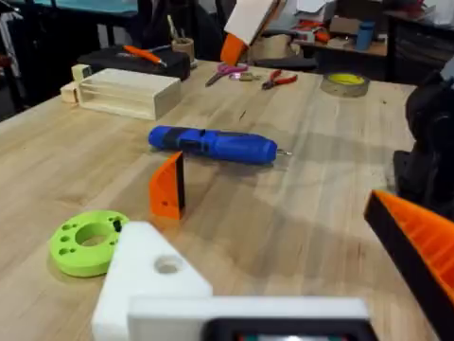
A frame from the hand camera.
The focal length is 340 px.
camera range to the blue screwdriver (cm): 51
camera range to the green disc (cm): 39
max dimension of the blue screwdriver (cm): 23
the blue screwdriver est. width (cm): 4
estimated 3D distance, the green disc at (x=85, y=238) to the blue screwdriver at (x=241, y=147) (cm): 25
